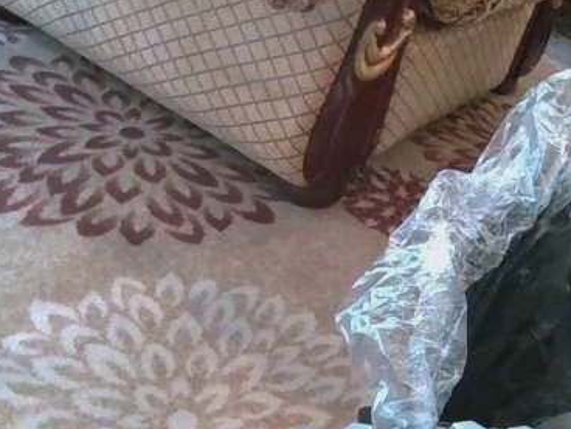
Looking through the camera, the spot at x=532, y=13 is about 1396 millimetres away.
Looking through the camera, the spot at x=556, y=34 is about 2116 millimetres away.
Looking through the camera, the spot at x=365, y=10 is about 814 millimetres away.
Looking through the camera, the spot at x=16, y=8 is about 1195 millimetres away.
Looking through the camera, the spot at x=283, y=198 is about 1008 millimetres away.
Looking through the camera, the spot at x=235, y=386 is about 689 millimetres away.
